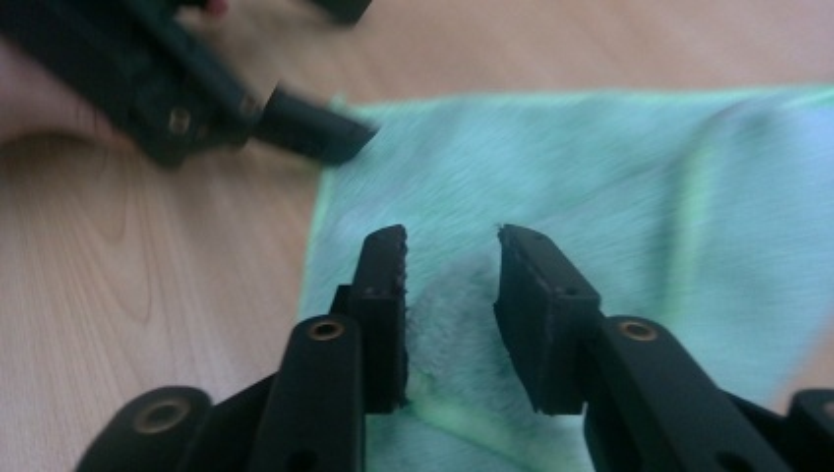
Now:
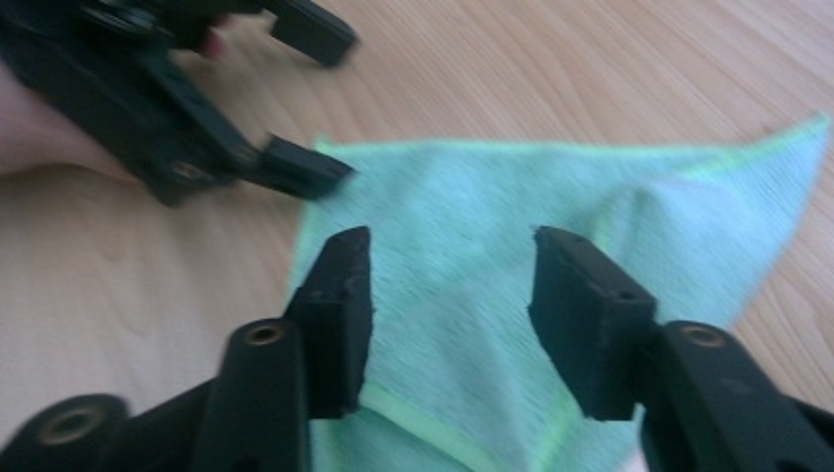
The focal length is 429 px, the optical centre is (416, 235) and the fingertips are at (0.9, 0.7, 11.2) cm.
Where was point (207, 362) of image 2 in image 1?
[215, 351]
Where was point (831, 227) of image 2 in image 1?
out of view
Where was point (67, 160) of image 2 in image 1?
[54, 125]
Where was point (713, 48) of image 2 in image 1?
out of view
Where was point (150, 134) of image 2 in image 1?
[137, 80]
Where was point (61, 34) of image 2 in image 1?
out of view
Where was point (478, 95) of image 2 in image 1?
[514, 43]
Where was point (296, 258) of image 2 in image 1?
[313, 233]
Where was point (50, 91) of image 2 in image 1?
[23, 32]
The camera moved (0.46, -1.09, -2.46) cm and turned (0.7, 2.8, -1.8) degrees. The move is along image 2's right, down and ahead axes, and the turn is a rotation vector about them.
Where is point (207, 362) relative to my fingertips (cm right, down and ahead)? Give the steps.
Same point in image 1: (215, 351)
Lens distortion: small
Without the rotation = (215, 351) rotated by (-0.7, -2.8, 1.8) degrees = (184, 353)
Shift in x = 184 - 207 = -23 px
Pixels from centre = 184 - 416 = -232 px
Depth = (focal length * move right - pixels from centre * move ahead) / shift = (429 * 0.46 - (-232) * (-2.46)) / (-23) = (197.34 - 570.72) / (-23) = -373.38 / (-23) = 16.2 cm
Right of the camera = (x - centre x) * depth / focal length = (207 - 416) * 16.2 / 429 = -7.9 cm
Down from the camera = (y - centre y) * depth / focal length = (362 - 235) * 16.2 / 429 = 4.8 cm
Offset = (right, down, depth) - fingertips = (-7.9, 4.8, 16.2) - (0.9, 0.7, 11.2) = (-8.8, 4.1, 5.0) cm
If I closed now, would that point be between the fingertips? no
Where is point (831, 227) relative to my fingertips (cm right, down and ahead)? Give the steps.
Same point in image 1: out of view, so can't triangulate
Estimated depth: about 18.1 cm
Right of the camera: about 17.7 cm
Down from the camera: about -0.4 cm
Offset = (right, down, depth) - fingertips = (17.7, -0.4, 18.1) - (0.9, 0.7, 11.2) = (16.8, -1.1, 6.9) cm
If I closed now, would that point be between the fingertips? no
